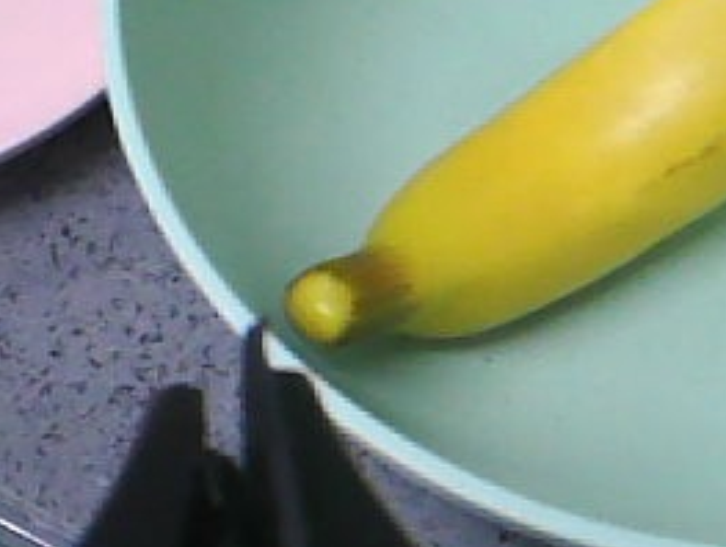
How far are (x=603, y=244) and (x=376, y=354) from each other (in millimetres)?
48

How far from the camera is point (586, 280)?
27.6 centimetres

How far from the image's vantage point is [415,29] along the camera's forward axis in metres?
0.305

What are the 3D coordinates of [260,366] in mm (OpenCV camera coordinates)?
(-9, 8, 125)

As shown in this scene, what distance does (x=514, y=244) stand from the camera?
26.3cm

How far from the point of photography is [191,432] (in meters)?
0.103

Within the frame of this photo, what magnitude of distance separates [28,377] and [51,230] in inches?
1.39

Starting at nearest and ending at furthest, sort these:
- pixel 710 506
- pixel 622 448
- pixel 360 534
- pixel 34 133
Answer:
pixel 360 534
pixel 710 506
pixel 622 448
pixel 34 133

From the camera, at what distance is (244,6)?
26.9 centimetres

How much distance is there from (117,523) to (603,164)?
0.186 metres

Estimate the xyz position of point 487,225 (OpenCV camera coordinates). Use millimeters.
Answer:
(23, -9, 262)

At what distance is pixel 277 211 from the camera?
26.4 cm

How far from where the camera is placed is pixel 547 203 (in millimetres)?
262

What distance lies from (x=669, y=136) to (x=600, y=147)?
0.012m

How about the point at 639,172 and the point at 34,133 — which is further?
the point at 34,133

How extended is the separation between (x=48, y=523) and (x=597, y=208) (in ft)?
0.424

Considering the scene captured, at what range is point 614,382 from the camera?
281 millimetres

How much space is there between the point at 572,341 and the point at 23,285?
121mm

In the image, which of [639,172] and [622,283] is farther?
[622,283]

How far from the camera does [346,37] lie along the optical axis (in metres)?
0.294

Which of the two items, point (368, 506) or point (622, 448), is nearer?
point (368, 506)

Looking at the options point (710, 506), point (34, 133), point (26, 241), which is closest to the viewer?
point (710, 506)

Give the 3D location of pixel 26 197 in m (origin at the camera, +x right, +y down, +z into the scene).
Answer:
(-0.079, -0.017, 0.315)
